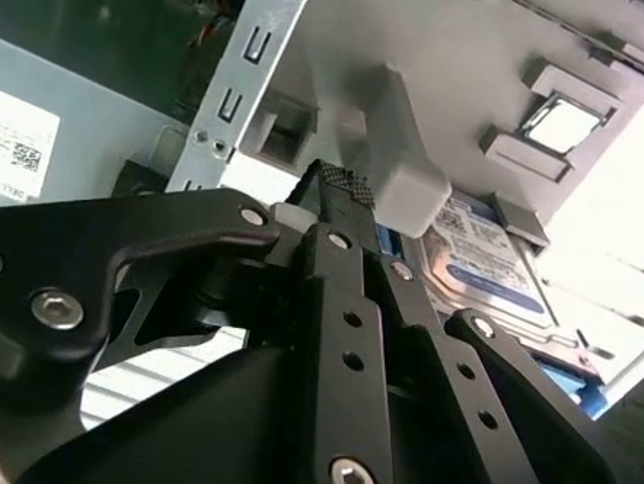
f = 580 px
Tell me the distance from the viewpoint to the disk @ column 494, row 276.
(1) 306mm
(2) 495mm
(1) 306mm

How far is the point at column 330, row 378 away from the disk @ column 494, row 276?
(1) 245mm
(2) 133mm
(1) 245mm

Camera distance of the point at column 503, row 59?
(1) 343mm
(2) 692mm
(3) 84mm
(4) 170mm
(1) 343mm

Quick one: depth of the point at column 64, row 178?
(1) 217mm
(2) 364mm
(1) 217mm

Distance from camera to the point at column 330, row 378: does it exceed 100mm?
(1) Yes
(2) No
(2) No

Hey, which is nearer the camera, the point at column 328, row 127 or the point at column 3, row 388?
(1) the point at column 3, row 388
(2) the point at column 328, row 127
(1) the point at column 3, row 388

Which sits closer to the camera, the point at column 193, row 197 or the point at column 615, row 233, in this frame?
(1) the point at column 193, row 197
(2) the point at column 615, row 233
(1) the point at column 193, row 197

